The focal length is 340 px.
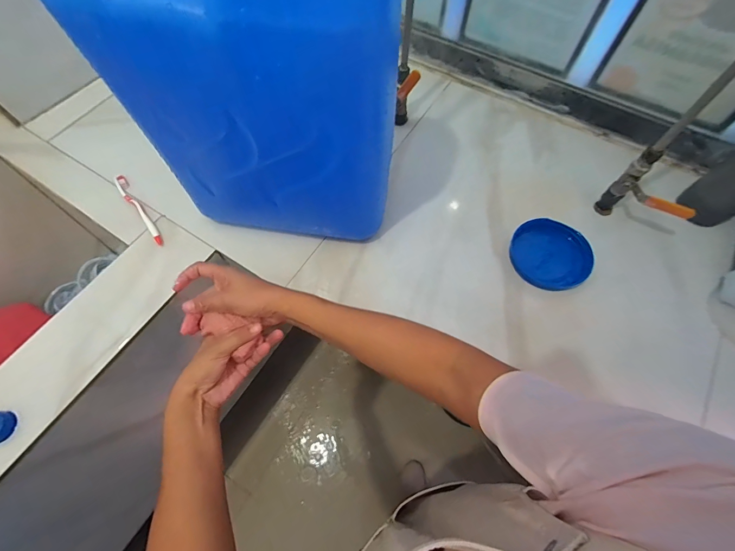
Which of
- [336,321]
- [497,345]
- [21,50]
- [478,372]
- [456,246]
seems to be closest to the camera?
[478,372]

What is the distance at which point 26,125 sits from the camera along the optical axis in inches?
28.01

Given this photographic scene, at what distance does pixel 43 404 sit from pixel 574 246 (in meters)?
0.836

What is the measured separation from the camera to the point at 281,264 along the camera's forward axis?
0.573 m

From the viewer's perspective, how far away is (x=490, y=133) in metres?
0.686

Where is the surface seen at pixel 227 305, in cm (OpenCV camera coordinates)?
(-16.2, 3.4, 39.4)

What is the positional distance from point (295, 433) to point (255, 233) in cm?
94.1

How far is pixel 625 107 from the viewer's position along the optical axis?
645 millimetres

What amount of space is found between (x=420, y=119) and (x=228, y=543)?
2.414 feet

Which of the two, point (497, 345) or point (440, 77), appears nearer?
point (497, 345)

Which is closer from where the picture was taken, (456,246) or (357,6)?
(357,6)

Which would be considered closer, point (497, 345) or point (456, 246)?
point (497, 345)

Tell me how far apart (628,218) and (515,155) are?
0.746 ft

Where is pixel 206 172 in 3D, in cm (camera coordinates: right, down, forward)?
(-21.5, -13.8, 45.8)

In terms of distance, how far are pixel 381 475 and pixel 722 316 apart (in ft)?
3.484

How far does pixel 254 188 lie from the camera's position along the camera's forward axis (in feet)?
1.524

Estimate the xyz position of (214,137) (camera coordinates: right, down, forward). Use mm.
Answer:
(-175, -158, 391)

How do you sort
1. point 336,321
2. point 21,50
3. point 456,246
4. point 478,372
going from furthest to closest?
point 21,50 > point 456,246 > point 336,321 > point 478,372

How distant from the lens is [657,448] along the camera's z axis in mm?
199

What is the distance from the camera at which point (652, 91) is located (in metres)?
0.609

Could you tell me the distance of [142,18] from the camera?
0.987 ft

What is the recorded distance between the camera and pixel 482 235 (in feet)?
1.904

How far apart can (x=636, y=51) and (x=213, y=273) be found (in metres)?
0.758
